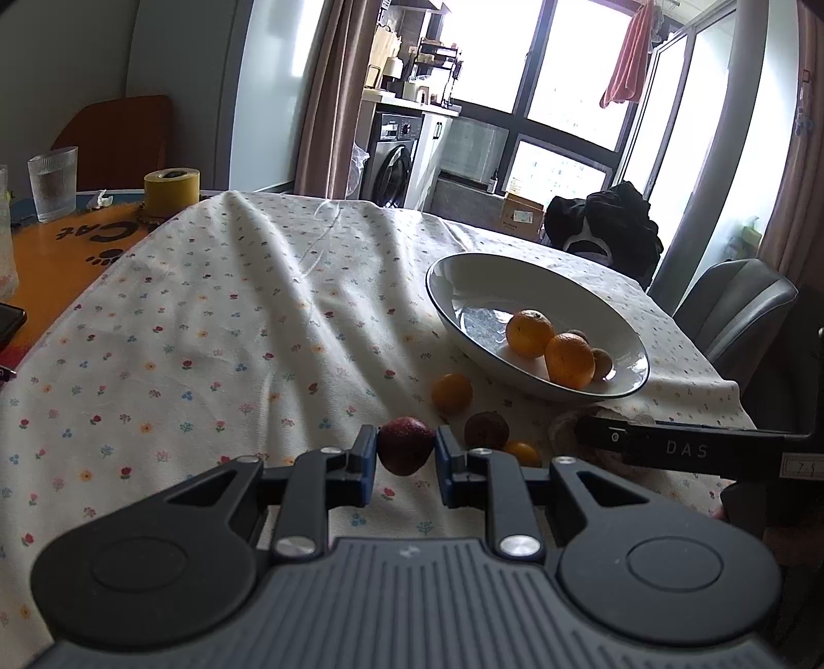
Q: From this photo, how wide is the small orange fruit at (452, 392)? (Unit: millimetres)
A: 27 millimetres
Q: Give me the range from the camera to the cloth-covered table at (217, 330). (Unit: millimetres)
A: 248 millimetres
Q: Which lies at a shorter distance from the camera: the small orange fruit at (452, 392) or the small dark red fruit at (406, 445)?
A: the small dark red fruit
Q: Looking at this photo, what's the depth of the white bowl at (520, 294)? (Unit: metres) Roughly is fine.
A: 0.37 metres
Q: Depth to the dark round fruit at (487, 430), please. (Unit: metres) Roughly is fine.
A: 0.21 metres
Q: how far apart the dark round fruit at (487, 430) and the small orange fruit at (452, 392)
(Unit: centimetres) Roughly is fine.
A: 3 centimetres
